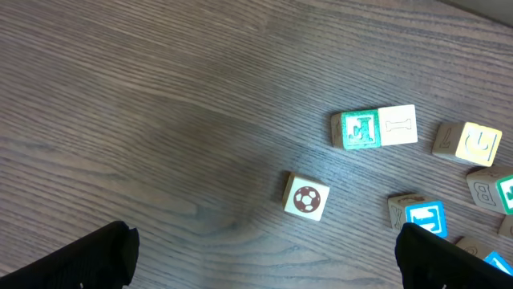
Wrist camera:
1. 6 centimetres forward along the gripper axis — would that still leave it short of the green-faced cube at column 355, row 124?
yes
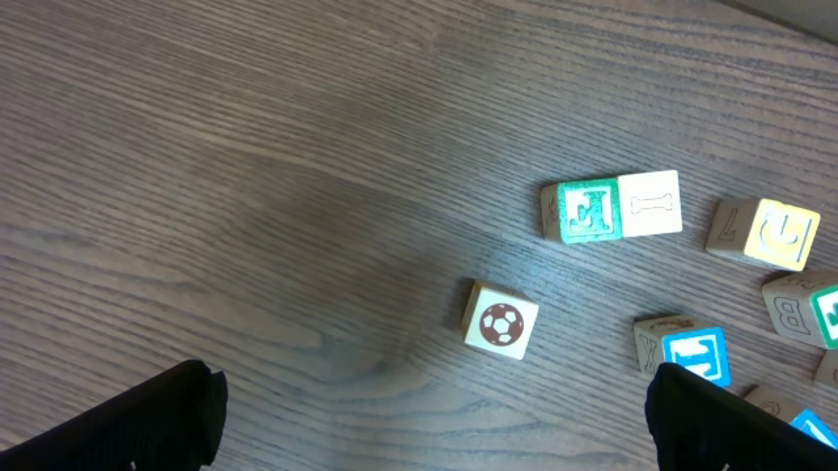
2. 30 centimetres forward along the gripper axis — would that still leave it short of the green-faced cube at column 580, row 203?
no
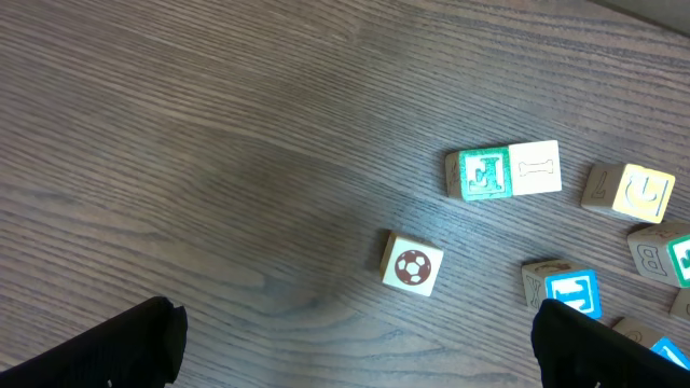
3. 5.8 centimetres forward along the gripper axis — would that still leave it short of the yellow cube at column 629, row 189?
yes
